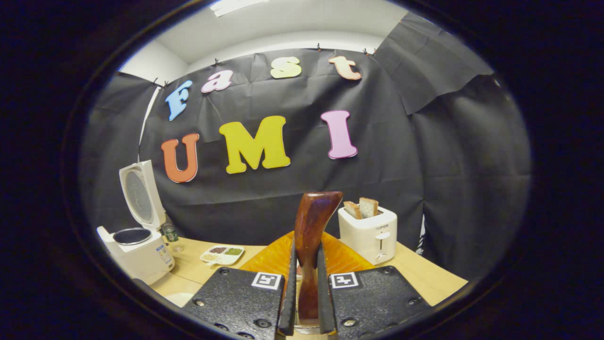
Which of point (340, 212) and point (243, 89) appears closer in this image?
point (340, 212)

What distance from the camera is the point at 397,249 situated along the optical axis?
0.356 m

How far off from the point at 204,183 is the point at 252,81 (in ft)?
2.480

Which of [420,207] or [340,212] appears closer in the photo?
[340,212]

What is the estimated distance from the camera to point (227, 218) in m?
0.736

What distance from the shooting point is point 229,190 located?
75.2 cm

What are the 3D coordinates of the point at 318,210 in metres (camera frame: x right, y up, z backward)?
(0.010, -0.028, -0.095)

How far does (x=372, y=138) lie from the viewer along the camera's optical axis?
75.3cm

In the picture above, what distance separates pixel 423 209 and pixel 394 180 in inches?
11.55

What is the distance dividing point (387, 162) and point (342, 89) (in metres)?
0.557

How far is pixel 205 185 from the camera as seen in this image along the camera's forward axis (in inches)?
28.00

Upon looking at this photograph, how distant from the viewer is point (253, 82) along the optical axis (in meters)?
0.755

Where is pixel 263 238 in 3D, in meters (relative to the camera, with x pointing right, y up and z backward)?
(-0.233, -0.432, -0.785)

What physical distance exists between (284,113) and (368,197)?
690 millimetres

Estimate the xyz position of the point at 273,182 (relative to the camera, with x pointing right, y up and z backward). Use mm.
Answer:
(-158, -60, -806)

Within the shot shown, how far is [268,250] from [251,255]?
1.636ft

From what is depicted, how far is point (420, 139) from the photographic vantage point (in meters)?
0.644

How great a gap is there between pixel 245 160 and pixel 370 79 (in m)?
0.989

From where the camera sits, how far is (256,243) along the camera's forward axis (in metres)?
0.773

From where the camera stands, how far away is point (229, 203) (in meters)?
0.748

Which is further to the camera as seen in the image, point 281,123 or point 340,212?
point 281,123
